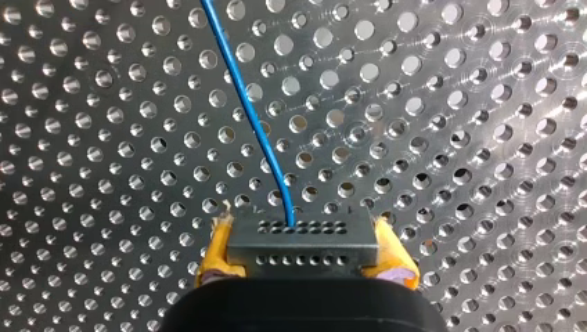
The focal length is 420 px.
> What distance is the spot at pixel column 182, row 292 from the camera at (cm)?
About 26.8 cm.
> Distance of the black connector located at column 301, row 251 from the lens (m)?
About 0.115 m.
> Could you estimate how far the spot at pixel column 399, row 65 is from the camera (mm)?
About 204 mm.
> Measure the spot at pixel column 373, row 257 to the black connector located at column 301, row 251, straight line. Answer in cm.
About 2.0 cm.
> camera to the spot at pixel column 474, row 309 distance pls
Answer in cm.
About 24.6 cm.
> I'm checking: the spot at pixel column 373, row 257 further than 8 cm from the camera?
Yep.
